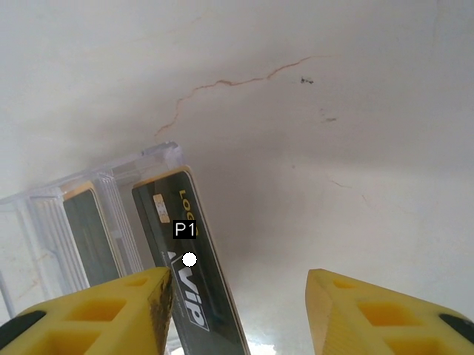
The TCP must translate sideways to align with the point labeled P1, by 19 mm left.
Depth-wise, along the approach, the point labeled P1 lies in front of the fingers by 16 mm.
